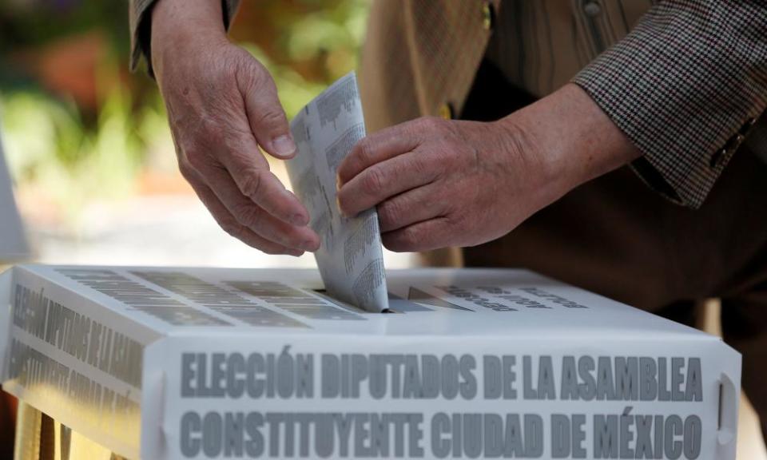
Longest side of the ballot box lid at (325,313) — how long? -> 43.2 cm
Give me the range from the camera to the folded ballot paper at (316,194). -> 100.3 cm
